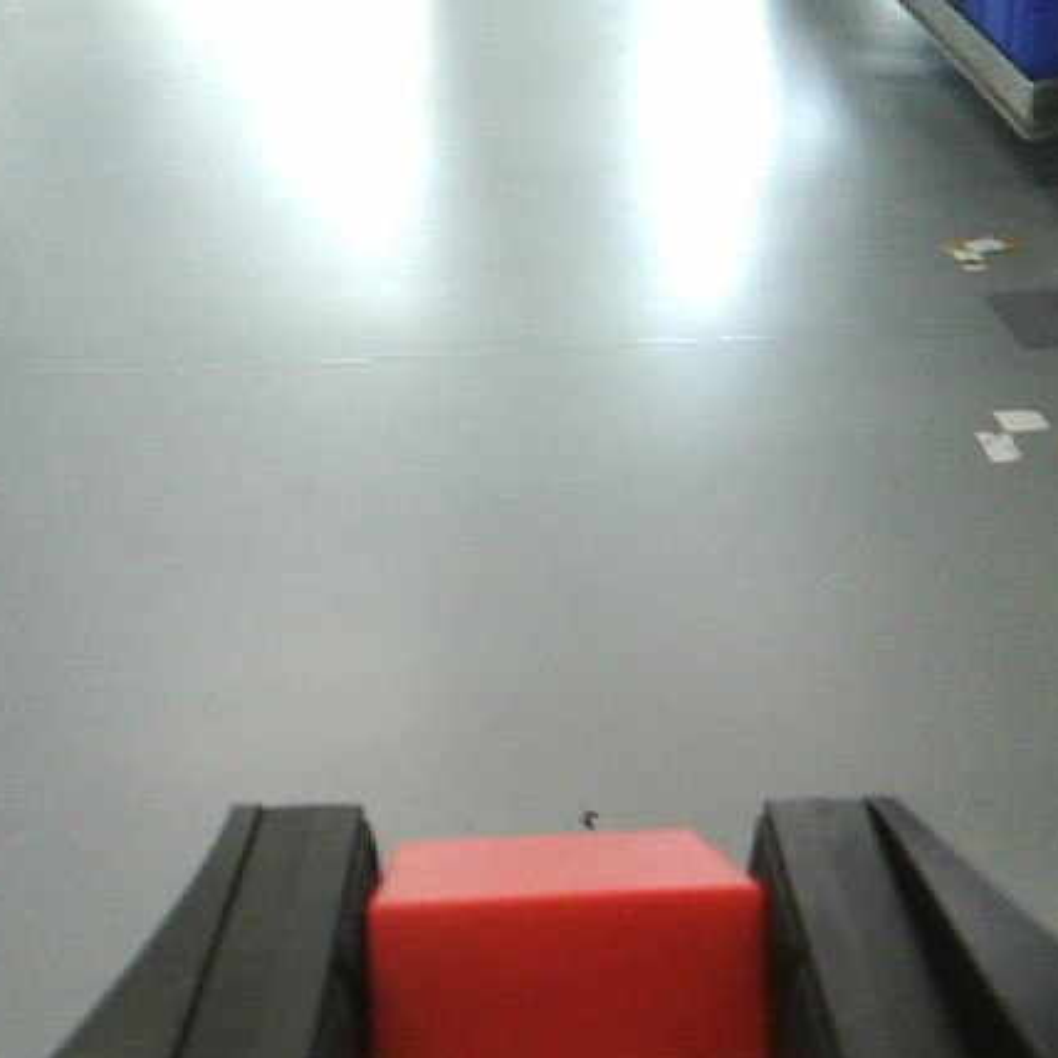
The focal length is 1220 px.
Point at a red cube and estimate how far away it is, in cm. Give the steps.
Location: (572, 1002)
Edge pixels: (375, 1019), (765, 1006)
Size in the image = √((765 − 375)² + (1019 − 1006)²) = 390 px
Real size ≈ 3.4 cm
Distance from the camera = focal length × real size ÷ size in the image = 1220 × 3.4 ÷ 390 = 10.6 cm
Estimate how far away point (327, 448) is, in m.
1.765
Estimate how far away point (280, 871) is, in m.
0.108
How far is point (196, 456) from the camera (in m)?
1.747
